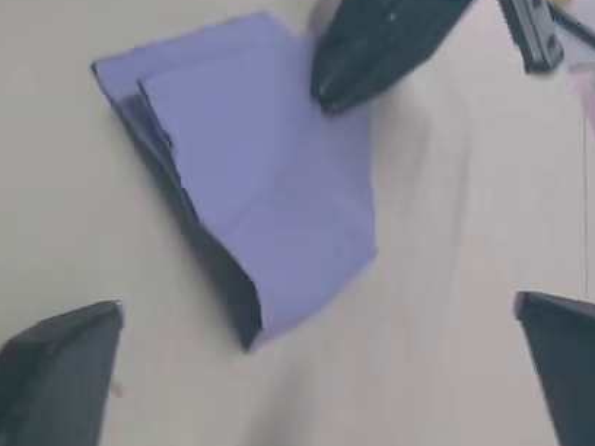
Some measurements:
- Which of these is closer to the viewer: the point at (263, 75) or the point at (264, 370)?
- The point at (264, 370).
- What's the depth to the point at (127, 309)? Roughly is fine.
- Roughly 105 mm.
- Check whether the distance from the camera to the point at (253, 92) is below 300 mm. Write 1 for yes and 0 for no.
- 1
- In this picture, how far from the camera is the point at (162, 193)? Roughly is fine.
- Roughly 119 mm.
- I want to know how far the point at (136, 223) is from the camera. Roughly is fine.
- Roughly 112 mm.
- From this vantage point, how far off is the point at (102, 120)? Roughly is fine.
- Roughly 111 mm.
